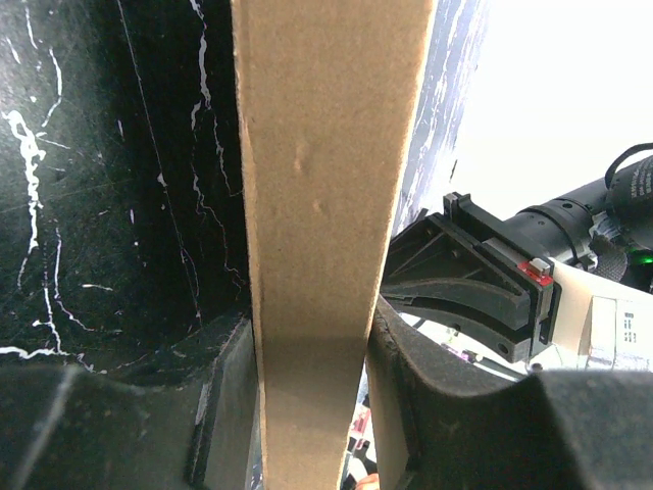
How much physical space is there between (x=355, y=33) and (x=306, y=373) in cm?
9.2

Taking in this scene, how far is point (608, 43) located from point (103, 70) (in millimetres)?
683

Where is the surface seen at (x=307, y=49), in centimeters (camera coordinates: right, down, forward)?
(-0.2, -3.3, 6.7)

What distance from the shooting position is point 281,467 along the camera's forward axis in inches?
6.25

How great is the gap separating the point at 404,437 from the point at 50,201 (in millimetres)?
82

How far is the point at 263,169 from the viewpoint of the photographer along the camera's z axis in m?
0.080

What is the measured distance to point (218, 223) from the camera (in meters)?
0.138

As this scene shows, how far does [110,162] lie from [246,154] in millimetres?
35

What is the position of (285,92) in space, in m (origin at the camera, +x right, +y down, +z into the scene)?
(-0.006, -0.028, 0.071)

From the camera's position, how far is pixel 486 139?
0.705 metres

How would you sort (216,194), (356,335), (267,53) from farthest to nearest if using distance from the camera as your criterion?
(216,194)
(356,335)
(267,53)

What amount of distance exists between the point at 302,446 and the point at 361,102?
0.126m

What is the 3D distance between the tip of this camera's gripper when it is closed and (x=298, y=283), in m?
0.051

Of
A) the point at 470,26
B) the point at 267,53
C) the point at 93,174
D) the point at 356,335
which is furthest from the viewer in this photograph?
the point at 470,26

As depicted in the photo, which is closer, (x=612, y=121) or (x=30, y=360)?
(x=30, y=360)

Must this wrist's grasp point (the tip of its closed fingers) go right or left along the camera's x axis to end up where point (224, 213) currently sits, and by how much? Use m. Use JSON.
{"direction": "left", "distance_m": 0.031}

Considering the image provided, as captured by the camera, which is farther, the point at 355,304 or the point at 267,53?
the point at 355,304

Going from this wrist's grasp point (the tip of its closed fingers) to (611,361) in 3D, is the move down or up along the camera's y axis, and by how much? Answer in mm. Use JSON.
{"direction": "down", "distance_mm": 33}

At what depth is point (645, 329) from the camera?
0.602 ft

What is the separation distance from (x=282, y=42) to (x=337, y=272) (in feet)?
0.169

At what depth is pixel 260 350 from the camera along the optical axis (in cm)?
11.1

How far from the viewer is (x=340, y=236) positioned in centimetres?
9.0

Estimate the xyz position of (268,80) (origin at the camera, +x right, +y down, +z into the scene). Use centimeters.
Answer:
(-0.9, -2.9, 7.0)

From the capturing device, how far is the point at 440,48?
337 millimetres

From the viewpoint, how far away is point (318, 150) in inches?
3.07

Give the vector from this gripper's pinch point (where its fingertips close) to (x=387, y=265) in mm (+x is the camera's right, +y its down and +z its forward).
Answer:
(49, -6, 128)

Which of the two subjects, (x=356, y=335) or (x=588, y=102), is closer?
(x=356, y=335)
